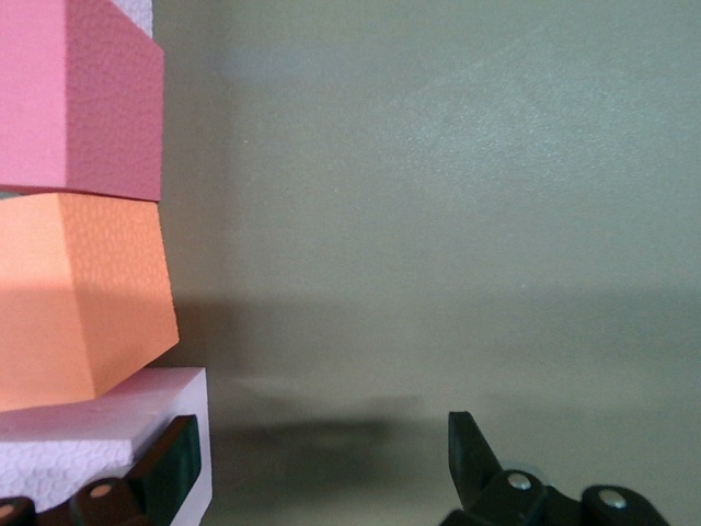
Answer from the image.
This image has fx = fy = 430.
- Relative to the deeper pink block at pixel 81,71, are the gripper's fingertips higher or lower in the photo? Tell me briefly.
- In the photo, the gripper's fingertips appear lower than the deeper pink block at pixel 81,71.
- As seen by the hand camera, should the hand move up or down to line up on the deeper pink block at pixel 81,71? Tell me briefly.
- Shift up, then it points at the deeper pink block at pixel 81,71.
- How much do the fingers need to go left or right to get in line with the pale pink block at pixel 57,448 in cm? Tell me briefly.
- 7.2 centimetres left, roughly.
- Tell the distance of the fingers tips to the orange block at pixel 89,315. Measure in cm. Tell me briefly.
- 9.0 centimetres away.
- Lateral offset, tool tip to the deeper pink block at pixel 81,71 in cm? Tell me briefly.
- Best guess: 6.6 centimetres left.
